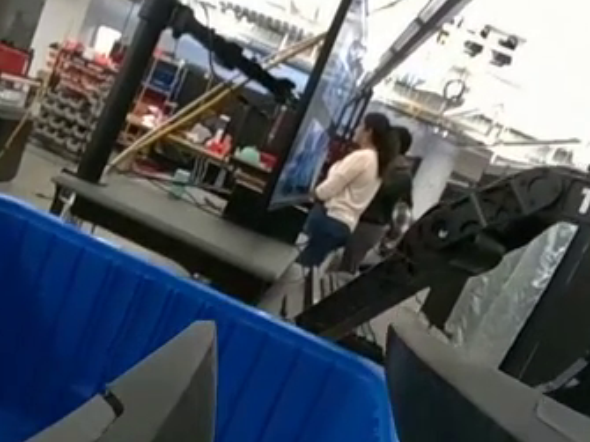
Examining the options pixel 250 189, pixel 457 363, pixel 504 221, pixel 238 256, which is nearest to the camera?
pixel 457 363

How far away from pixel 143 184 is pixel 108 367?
79.0 cm

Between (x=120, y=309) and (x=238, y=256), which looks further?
(x=238, y=256)

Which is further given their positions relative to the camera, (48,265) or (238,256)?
(238,256)

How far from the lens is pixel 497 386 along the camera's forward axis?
0.079 meters

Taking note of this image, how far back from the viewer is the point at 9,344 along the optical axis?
0.536 m

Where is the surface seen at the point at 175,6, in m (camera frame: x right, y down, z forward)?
(-0.224, -0.396, 1.055)

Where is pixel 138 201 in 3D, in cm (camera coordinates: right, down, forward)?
(-30.0, -3.6, 106.9)

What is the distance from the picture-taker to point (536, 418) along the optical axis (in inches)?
2.73

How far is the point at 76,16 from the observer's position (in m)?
5.033

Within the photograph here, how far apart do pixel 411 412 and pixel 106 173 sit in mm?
1186

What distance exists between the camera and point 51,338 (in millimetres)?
530

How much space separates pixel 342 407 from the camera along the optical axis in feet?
1.621

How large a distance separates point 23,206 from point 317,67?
601 millimetres

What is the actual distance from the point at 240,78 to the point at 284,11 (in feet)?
11.881

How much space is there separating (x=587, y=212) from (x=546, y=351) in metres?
3.576

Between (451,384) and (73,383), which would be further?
(73,383)

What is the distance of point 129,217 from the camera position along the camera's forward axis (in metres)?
1.002

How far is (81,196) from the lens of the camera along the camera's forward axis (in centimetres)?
100.8

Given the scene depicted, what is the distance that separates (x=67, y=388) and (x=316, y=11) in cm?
451.3

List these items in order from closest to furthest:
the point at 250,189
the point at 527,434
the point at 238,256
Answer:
the point at 527,434, the point at 238,256, the point at 250,189

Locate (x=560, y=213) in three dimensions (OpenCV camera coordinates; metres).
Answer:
(0.216, -0.005, 0.482)

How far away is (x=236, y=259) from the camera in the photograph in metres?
0.989
